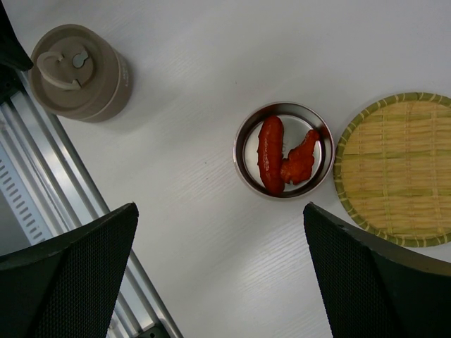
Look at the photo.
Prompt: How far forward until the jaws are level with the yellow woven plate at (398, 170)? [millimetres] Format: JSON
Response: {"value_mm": 132}

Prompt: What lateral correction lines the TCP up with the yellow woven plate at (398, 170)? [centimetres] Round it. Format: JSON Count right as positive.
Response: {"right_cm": 21}

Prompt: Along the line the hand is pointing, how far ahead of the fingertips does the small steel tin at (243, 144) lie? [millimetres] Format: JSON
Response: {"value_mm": 175}

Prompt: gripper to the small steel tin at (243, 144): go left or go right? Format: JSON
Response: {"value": "right"}

